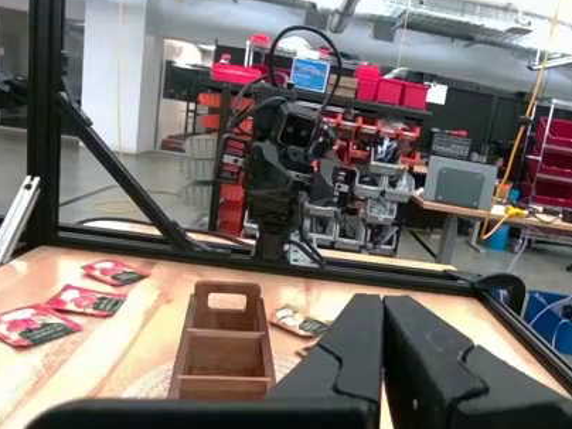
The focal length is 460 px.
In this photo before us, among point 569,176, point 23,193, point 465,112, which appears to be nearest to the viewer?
point 23,193

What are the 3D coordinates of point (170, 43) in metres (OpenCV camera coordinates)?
(-1.184, -1.786, 4.968)

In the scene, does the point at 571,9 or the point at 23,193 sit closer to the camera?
the point at 23,193

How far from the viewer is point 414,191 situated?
2322 millimetres

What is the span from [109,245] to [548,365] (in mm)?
659

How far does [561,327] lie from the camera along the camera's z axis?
2343 millimetres

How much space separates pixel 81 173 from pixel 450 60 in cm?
370.6

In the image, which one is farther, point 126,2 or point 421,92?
point 126,2

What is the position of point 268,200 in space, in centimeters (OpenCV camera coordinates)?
(-2.6, -2.2, 73.9)

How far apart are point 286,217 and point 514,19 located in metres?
4.785

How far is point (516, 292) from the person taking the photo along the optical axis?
2.471 feet

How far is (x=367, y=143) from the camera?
2.283 meters

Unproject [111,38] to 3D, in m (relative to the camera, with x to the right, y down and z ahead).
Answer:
(-1.769, -1.796, 4.931)

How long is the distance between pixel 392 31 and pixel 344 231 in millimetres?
3110

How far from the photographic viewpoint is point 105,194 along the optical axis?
3786 mm

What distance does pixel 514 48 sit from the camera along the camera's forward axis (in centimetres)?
458.1

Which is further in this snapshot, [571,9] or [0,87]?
[571,9]

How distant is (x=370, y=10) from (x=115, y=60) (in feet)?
8.760

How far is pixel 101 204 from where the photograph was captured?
3554 mm

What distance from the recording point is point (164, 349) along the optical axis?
49.5 centimetres

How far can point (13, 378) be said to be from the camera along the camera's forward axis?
42.0cm

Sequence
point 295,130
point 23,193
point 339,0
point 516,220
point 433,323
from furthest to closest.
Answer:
point 339,0 → point 516,220 → point 23,193 → point 295,130 → point 433,323

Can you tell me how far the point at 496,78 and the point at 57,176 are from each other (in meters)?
4.869
